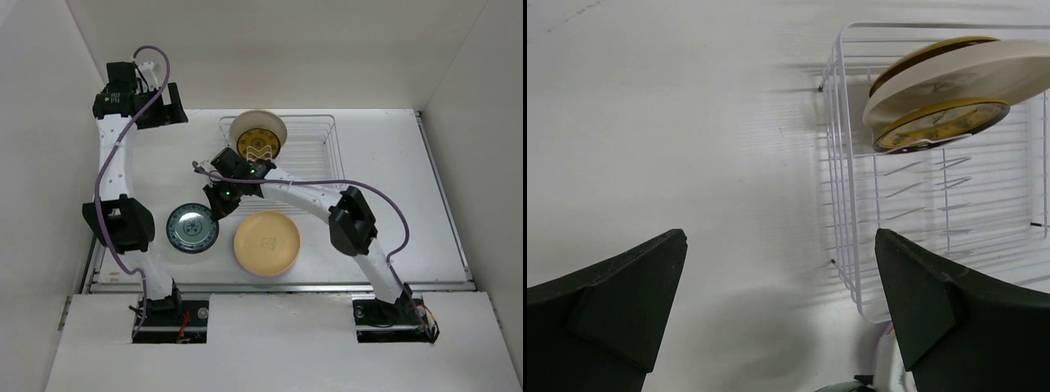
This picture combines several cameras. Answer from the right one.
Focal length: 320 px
Need depth of the rack at 842,164 from the camera. Use a full sentence.
The depth of the rack at 842,164 is 16.4 inches.

Give the depth of the spot at pixel 1004,132 relative to the camera. Use a full sentence.
The spot at pixel 1004,132 appears at a camera distance of 19.5 inches.

What's the distance from my viewpoint to the spot at pixel 581,84? Use a full sentence.
In this image, the depth of the spot at pixel 581,84 is roughly 13.6 inches.

